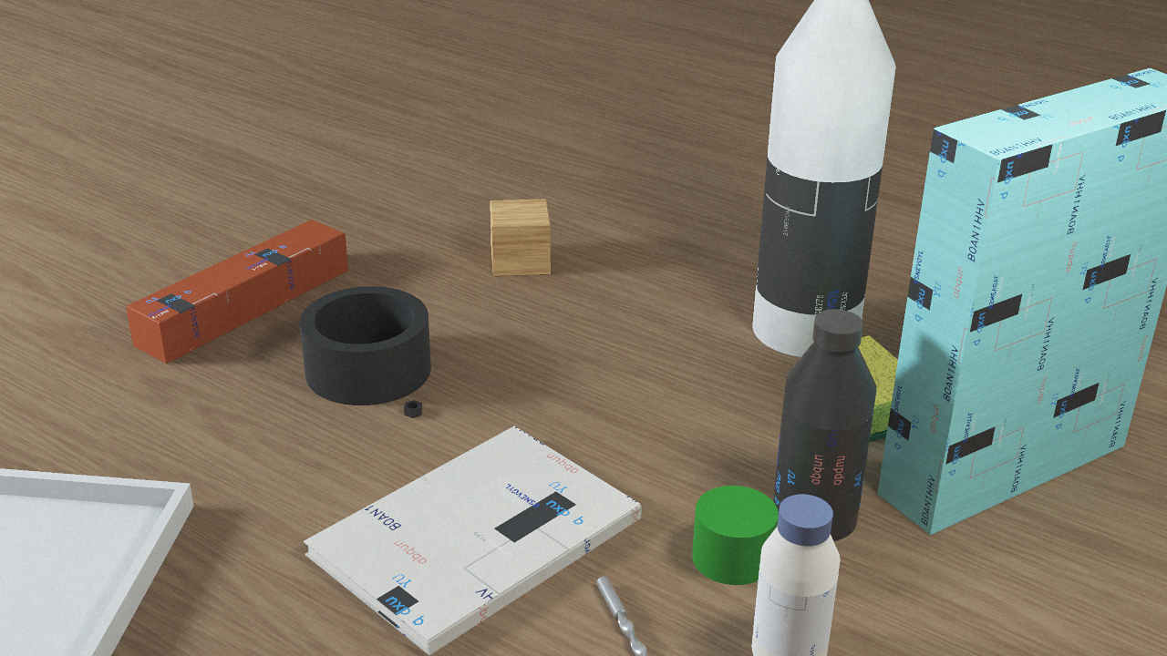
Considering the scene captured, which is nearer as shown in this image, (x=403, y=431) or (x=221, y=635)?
(x=221, y=635)

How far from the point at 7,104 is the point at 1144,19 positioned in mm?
1414

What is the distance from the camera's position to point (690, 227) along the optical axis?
1.309 m

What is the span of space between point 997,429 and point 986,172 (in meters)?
0.200

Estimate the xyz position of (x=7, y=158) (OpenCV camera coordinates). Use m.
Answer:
(-0.587, -0.172, 1.421)

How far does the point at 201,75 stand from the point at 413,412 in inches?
29.88

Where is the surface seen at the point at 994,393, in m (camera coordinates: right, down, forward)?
(0.263, 0.042, 0.893)

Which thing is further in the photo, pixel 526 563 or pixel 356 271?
pixel 356 271

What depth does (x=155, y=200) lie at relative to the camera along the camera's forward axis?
1.344 meters

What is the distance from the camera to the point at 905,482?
3.073ft

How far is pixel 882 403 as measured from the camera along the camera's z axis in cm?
100.7

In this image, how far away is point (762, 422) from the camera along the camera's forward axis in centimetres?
104.0

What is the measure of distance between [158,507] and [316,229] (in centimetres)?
34.7

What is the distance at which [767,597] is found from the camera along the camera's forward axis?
2.624 feet

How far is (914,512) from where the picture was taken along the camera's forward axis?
937 millimetres

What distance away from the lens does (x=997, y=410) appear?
2.969 feet
